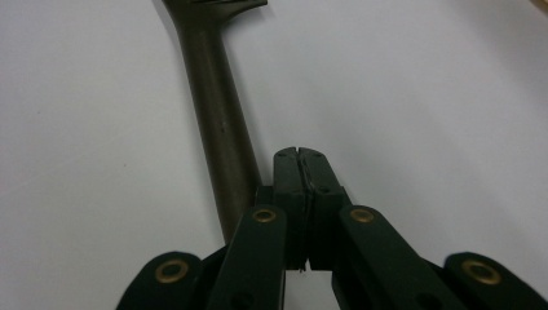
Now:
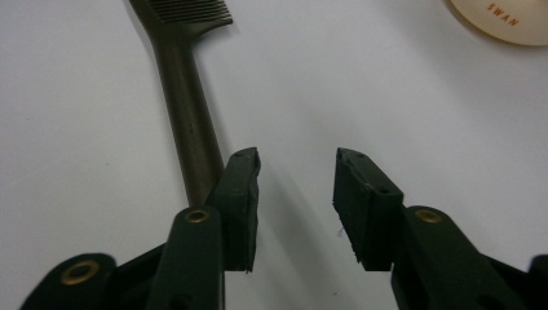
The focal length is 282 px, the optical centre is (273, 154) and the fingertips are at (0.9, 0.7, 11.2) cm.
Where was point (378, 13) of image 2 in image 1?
out of view
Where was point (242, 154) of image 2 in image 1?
[284, 154]
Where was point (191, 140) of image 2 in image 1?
[222, 140]
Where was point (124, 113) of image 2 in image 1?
[144, 107]
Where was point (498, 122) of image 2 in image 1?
out of view
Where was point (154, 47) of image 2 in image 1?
[178, 31]
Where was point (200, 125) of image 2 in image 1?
[233, 124]
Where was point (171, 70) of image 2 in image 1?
[198, 58]
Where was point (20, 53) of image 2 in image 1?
[31, 39]
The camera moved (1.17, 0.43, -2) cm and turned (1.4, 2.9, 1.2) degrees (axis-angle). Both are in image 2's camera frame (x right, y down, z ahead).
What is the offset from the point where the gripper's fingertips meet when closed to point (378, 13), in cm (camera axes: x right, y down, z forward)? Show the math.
Same point in image 1: out of view, so can't triangulate
Estimated depth: about 17.2 cm
Right of the camera = (x - centre x) * depth / focal length = (378 - 273) * 17.2 / 282 = 6.4 cm
Down from the camera = (y - centre y) * depth / focal length = (13 - 154) * 17.2 / 282 = -8.6 cm
From the fingertips = (right, down, depth) - fingertips = (6.4, -8.6, 17.2) - (0.9, 0.7, 11.2) = (5.5, -9.3, 6.0) cm
Between the fingers? no
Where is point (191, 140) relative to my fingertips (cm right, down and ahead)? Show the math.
Same point in image 1: (222, 140)
Lens distortion: small
Corrected for the turn = (222, 140) rotated by (-1.4, -2.9, -1.2) degrees = (207, 148)
Shift in x = 207 - 191 = 16 px
Pixels from centre = 207 - 273 = -66 px
Depth = (focal length * move right - pixels from centre * move ahead) / shift = (282 * 1.17 - (-66) * (-2)) / 16 = (329.94 - 132) / 16 = 197.94 / 16 = 12.4 cm
Right of the camera = (x - centre x) * depth / focal length = (191 - 273) * 12.4 / 282 = -3.6 cm
Down from the camera = (y - centre y) * depth / focal length = (140 - 154) * 12.4 / 282 = -0.6 cm
From the fingertips = (right, down, depth) - fingertips = (-3.6, -0.6, 12.4) - (0.9, 0.7, 11.2) = (-4.5, -1.3, 1.2) cm
Between the fingers? no
